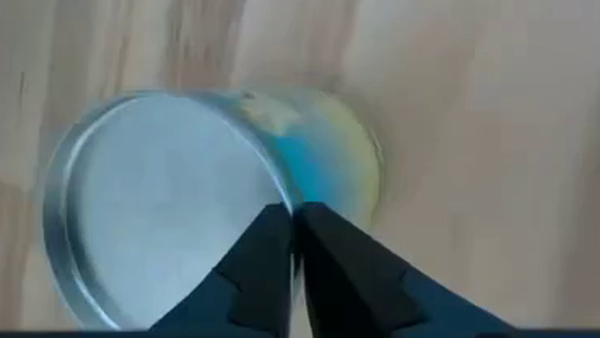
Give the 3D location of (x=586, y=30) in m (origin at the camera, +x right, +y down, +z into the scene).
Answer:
(0.095, -0.047, 0.182)

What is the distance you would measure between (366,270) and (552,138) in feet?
0.460

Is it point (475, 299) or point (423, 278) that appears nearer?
point (423, 278)

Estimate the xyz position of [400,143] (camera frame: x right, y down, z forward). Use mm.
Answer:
(37, -10, 201)

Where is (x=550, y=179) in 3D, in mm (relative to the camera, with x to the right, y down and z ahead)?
(87, 3, 194)

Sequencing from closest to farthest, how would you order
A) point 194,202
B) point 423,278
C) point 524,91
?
point 423,278
point 194,202
point 524,91

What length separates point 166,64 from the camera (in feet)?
0.697

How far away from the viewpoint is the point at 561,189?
19.4 centimetres

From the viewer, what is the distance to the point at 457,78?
0.193 metres

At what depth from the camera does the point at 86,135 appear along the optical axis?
0.413 feet

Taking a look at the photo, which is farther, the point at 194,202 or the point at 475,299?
the point at 475,299

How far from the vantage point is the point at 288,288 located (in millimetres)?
72

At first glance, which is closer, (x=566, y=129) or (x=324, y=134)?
(x=324, y=134)

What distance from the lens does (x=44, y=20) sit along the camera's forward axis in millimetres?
219

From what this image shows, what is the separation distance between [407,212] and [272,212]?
0.114 metres

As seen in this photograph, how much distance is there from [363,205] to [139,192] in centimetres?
9.1

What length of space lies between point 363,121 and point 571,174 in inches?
2.88

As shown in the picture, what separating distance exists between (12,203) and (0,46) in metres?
0.075

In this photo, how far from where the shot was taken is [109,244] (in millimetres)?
130

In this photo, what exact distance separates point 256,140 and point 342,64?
0.096 metres

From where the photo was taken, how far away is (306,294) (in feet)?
0.327

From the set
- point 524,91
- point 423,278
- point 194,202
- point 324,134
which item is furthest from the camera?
point 524,91

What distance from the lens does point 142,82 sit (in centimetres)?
21.6
